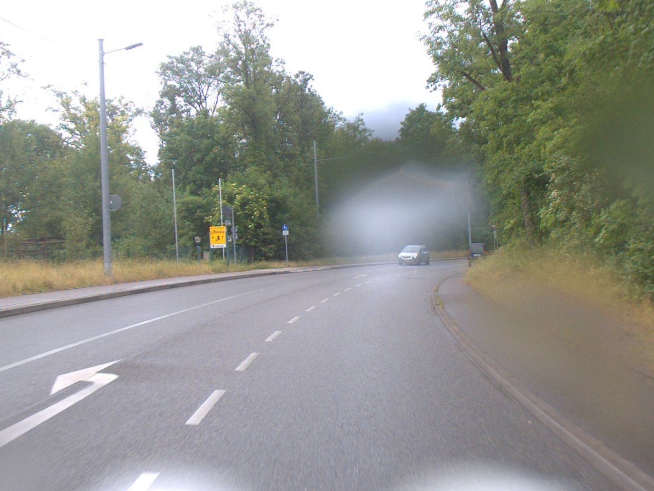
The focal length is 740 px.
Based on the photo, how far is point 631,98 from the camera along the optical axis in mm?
12534

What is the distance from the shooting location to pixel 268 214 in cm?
5520

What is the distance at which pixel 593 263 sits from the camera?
570 inches

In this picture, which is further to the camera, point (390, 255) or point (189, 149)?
point (390, 255)

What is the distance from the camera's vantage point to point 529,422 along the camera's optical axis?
6.63m

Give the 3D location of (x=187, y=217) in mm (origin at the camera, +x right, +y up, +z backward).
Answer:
(-10301, 1999, -54654)

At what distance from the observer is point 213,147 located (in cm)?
6740

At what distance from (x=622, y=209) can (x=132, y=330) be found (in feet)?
29.4

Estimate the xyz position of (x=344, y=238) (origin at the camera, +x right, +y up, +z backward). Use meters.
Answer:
(1.80, 0.74, -78.65)

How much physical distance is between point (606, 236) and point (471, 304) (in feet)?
18.5

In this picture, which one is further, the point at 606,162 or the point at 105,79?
the point at 105,79

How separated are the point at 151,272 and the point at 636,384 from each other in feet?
90.3

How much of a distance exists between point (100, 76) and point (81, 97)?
53.5m

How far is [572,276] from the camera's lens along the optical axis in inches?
566

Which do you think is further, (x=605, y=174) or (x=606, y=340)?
(x=605, y=174)

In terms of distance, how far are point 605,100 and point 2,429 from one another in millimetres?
12280

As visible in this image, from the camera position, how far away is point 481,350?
1056cm

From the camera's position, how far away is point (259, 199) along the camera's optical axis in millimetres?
53997

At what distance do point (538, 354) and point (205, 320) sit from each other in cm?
758

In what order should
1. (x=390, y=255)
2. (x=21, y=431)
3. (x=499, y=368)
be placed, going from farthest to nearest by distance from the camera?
(x=390, y=255) → (x=499, y=368) → (x=21, y=431)

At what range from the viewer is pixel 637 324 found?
9229 mm

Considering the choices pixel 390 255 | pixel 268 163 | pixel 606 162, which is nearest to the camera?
pixel 606 162

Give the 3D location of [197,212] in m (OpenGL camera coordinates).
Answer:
(-9.54, 2.33, -54.57)
